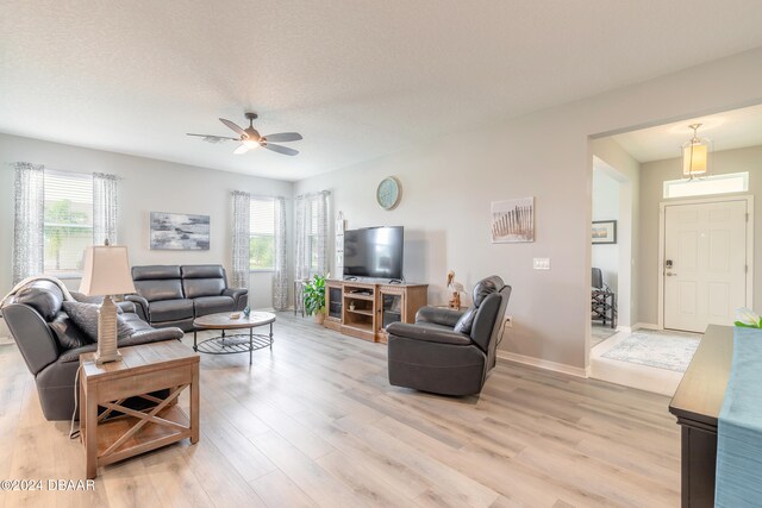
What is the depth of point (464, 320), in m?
2.850
